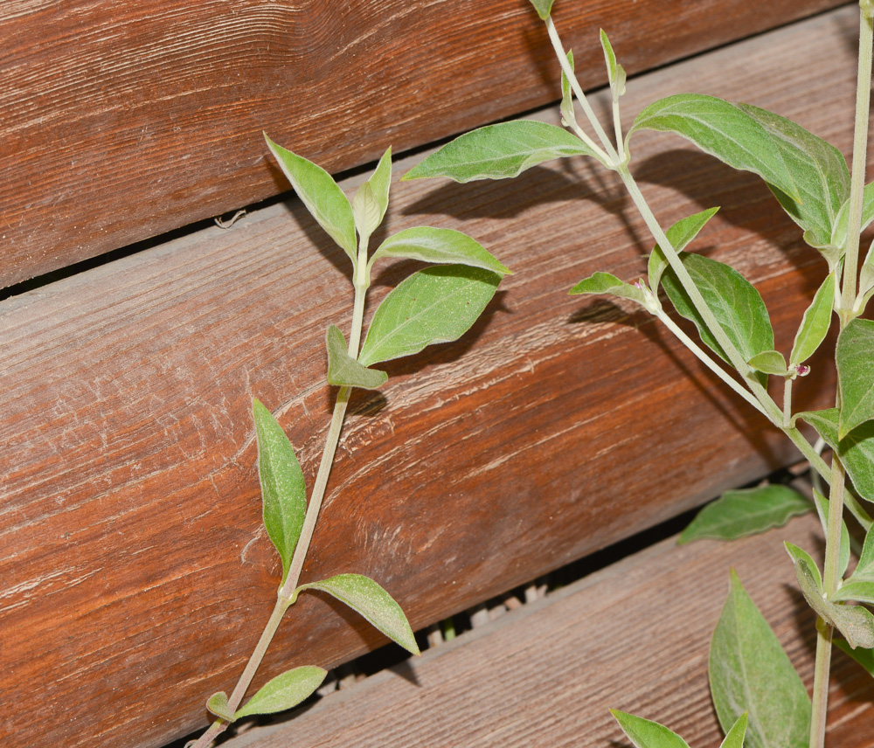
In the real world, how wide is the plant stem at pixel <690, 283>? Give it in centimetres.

Looks like 0.4 cm.

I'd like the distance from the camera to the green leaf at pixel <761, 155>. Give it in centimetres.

Somewhere near 41.7 cm.

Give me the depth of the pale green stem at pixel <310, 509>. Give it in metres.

That's 0.435 m.

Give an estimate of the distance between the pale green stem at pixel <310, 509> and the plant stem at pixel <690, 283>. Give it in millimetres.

My estimate is 149 mm.

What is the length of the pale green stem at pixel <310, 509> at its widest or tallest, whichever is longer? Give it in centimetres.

Around 18.2 cm long.

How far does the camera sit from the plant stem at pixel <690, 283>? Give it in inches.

Around 17.0 in.

